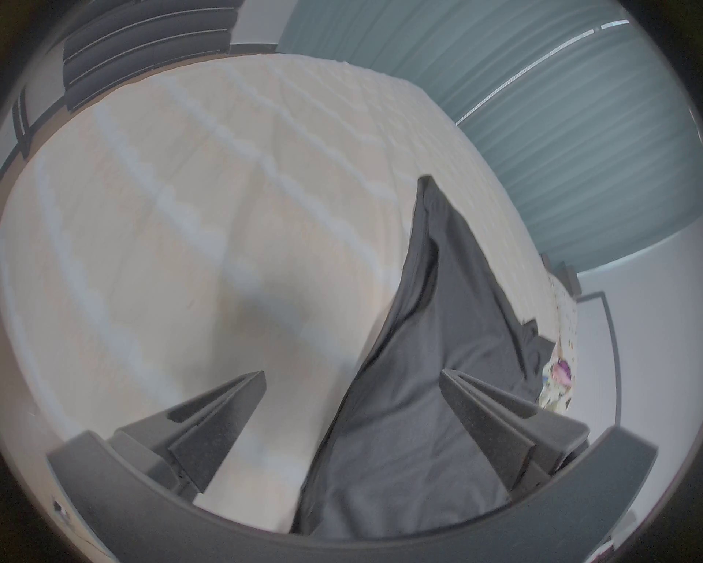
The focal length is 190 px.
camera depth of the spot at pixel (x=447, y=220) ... 224 millimetres
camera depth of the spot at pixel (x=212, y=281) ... 92 millimetres
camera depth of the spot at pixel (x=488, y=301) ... 233 millimetres
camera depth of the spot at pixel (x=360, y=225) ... 157 millimetres
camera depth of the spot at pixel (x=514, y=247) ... 483 millimetres
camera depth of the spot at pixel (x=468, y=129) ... 929 millimetres
